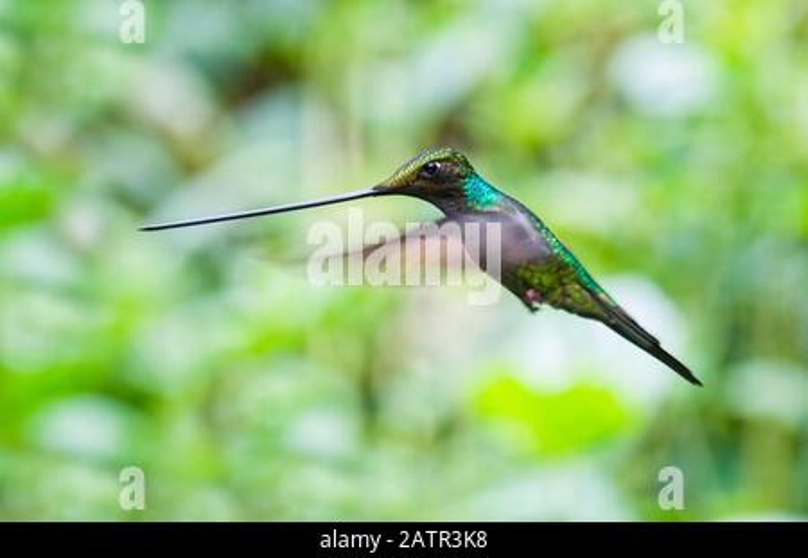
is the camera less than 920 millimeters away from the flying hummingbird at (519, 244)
Yep.
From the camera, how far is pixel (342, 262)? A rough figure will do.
702 millimeters.
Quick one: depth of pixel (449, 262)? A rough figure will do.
745 millimeters.
